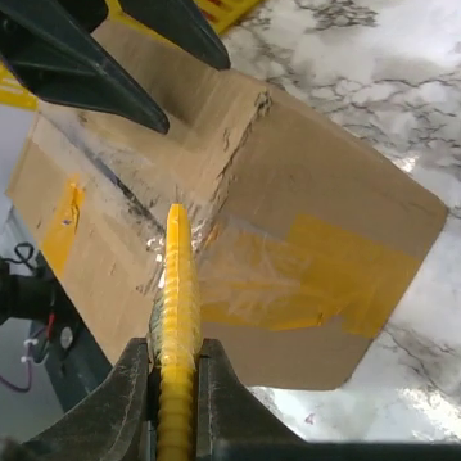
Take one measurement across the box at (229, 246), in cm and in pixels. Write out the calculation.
True size ≈ 28.9 cm
Endpoints: (34, 124), (373, 336)
Size in pixels = √((373 - 34)² + (336 - 124)²) = 400 px
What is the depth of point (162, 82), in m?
0.260
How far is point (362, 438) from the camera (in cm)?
34.1
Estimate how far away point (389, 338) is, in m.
0.337
